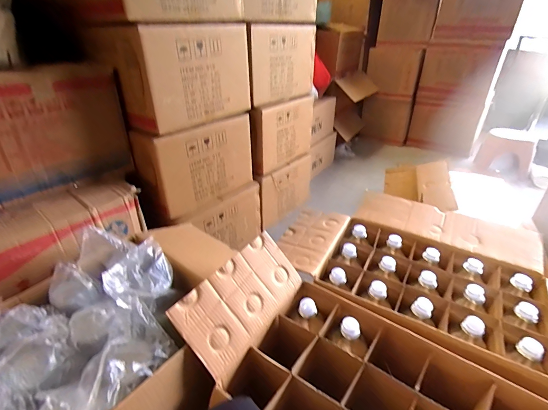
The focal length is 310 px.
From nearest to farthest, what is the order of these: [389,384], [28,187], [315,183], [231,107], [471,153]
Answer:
[389,384]
[28,187]
[231,107]
[315,183]
[471,153]

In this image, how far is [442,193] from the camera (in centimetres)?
161.8

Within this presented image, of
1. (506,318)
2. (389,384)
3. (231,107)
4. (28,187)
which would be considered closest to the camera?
(389,384)

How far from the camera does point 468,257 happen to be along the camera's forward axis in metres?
0.951

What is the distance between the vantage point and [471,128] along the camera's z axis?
236.8cm

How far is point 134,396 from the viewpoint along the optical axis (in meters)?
0.567

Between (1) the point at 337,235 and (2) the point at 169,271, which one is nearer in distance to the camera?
(2) the point at 169,271

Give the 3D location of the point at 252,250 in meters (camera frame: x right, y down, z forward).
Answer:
(-0.057, 0.121, 0.814)

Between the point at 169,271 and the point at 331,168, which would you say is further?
the point at 331,168

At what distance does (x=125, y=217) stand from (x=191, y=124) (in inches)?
14.91

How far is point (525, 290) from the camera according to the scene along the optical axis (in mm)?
869

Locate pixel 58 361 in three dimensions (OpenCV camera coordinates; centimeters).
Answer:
(-42.8, 31.1, 61.1)

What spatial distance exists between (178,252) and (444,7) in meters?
2.489

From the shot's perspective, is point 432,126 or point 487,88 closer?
point 487,88

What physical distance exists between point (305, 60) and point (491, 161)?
175.1cm

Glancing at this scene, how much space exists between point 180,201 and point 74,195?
33.0 cm

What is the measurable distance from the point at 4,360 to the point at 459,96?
9.344ft

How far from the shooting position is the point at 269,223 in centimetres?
157.7

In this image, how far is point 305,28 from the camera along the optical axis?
1.364 metres

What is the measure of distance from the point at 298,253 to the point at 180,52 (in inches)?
28.29

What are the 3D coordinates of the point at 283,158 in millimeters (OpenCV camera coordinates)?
(49, -235, 1543)

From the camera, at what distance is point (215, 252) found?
1223mm

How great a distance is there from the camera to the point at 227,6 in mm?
1044
